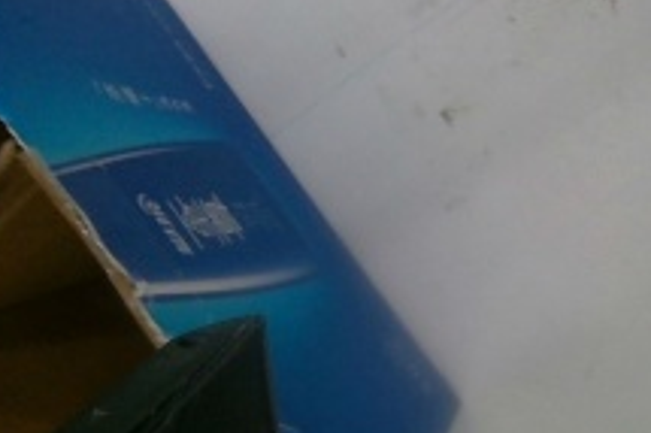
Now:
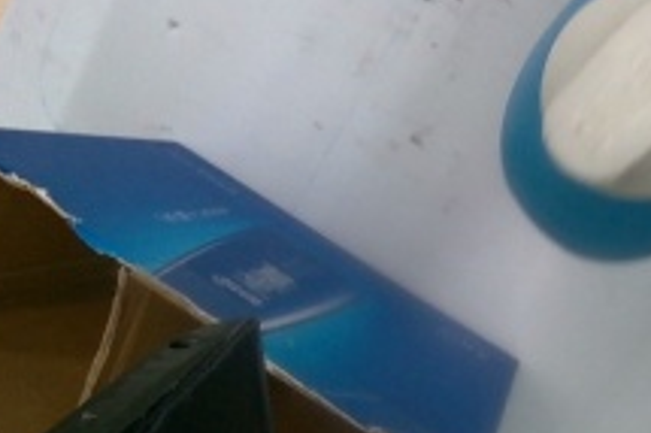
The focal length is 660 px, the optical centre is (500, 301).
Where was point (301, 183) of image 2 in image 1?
[293, 108]
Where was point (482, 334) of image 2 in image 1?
[433, 359]
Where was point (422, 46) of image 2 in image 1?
[497, 15]
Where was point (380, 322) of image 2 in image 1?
[326, 316]
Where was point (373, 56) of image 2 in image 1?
[437, 0]
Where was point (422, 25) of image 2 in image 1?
out of view
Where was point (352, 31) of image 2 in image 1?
out of view
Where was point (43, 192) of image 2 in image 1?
out of view
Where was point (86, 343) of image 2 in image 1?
out of view
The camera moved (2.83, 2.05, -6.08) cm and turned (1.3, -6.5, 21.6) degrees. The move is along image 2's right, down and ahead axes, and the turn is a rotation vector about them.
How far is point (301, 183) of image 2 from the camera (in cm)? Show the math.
Match in image 1: (293, 108)
Lens distortion: small
Corrected for the turn = (293, 108) rotated by (-1.3, 6.5, -21.6) degrees = (321, 202)
Shift in x = 321 − 301 = 20 px
Pixels from centre = 321 − 500 = -179 px
Depth = (focal length × move right − pixels from centre × move ahead) ÷ shift = (660 × 2.83 − (-179) × (-6.08)) ÷ 20 = (1867.8 − 1088.32) ÷ 20 = 779.48 ÷ 20 = 39.0 cm
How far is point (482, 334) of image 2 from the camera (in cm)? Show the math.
Match in image 1: (433, 359)
Lens distortion: small
Corrected for the turn = (433, 359) rotated by (-1.3, 6.5, -21.6) degrees = (535, 380)
Shift in x = 535 − 482 = 53 px
Pixels from centre = 535 − 500 = 35 px
Depth = (focal length × move right − pixels from centre × move ahead) ÷ shift = (660 × 2.83 − 35 × (-6.08)) ÷ 53 = (1867.8 − (-212.8)) ÷ 53 = 2080.6 ÷ 53 = 39.3 cm
